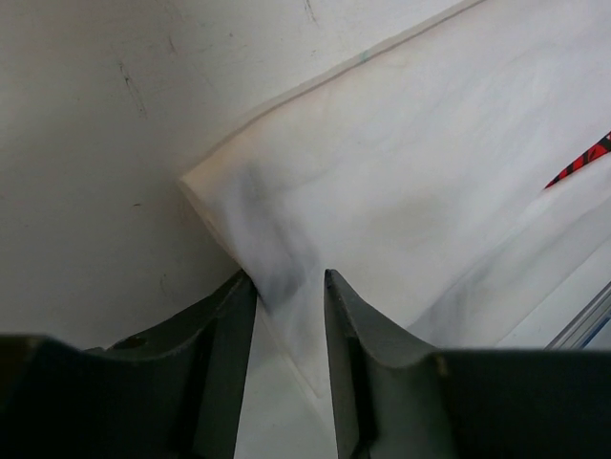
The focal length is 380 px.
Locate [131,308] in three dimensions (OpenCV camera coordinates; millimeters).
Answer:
(-60, 26, 128)

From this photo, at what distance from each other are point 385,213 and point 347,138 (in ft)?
0.149

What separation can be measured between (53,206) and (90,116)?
0.027 metres

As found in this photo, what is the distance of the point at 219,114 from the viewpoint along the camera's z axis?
4.77 inches

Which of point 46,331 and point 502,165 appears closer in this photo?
point 46,331

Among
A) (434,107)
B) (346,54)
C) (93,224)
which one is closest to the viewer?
(93,224)

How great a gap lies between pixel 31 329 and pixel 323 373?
112 mm

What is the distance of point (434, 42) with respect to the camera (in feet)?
0.520

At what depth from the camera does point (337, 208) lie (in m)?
0.161

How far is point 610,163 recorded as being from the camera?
29.7 centimetres

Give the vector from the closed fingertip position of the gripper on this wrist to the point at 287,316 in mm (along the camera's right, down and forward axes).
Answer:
(-1, 20, 18)

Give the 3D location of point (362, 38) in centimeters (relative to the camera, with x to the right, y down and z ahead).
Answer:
(2.2, -7.2, 13.9)

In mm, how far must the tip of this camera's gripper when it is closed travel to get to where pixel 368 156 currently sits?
61

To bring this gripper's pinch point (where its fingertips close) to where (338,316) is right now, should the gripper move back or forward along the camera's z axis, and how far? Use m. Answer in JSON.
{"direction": "back", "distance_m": 0.055}

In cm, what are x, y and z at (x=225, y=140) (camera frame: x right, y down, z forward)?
(-2.6, -3.1, 12.5)

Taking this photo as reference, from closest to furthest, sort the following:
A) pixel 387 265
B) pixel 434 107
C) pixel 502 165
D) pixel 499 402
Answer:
pixel 499 402, pixel 434 107, pixel 387 265, pixel 502 165

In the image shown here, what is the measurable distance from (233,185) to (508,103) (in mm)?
160

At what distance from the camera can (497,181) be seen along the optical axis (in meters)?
0.219

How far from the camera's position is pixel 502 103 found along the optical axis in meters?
0.196

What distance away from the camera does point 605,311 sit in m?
0.472

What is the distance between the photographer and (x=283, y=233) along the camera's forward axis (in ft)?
0.491

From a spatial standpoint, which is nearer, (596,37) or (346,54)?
(346,54)

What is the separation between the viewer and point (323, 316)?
0.094 meters

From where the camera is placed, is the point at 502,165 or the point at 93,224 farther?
the point at 502,165

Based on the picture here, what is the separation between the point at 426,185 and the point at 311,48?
0.302 feet

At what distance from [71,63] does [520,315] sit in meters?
0.338

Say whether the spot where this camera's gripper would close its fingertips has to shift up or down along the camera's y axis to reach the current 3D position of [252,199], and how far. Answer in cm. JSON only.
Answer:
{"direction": "up", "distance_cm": 2.9}
